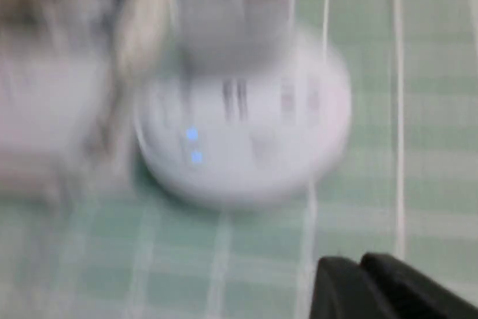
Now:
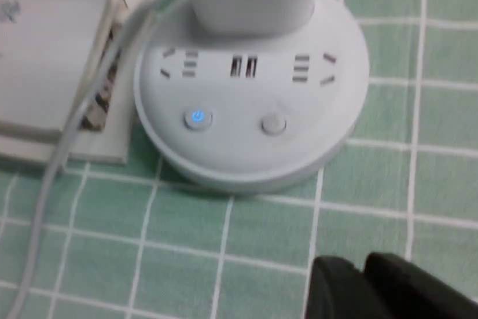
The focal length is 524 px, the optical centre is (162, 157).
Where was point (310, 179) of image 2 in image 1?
[303, 200]
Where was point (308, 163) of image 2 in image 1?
[298, 179]
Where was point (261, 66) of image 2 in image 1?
[251, 97]
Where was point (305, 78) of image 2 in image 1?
[292, 107]
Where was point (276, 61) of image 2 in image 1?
[264, 92]
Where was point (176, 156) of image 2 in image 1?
[175, 183]
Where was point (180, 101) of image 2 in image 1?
[176, 132]
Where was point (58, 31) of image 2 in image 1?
[64, 77]
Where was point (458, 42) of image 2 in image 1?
[432, 66]
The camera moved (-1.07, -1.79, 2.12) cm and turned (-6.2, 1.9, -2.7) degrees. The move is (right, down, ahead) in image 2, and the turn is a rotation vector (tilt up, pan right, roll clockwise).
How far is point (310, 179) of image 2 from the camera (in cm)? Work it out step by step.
Match in image 1: (303, 200)
Lens distortion: small
Without the rotation = (303, 200) rotated by (6.2, -1.9, 2.7) degrees = (283, 149)
Disparity in y = 149 - 179 = -30 px
Pixels from centre = 149 - 157 = -8 px
Depth = (focal length * move down - pixels from centre * move ahead) / disparity = (524 * (-1.79) - (-8) * 2.12) / (-30) = (-937.96 - (-16.96)) / (-30) = -921 / (-30) = 30.7 cm
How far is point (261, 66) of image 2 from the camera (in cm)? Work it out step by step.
Match in image 1: (251, 97)
Lens distortion: small
Without the rotation = (251, 97) rotated by (6.2, -1.9, 2.7) degrees = (239, 43)
Disparity in y = 43 - 66 = -23 px
Pixels from centre = 43 - 157 = -114 px
Depth = (focal length * move down - pixels from centre * move ahead) / disparity = (524 * (-1.79) - (-114) * 2.12) / (-23) = (-937.96 - (-241.68)) / (-23) = -696.28 / (-23) = 30.3 cm
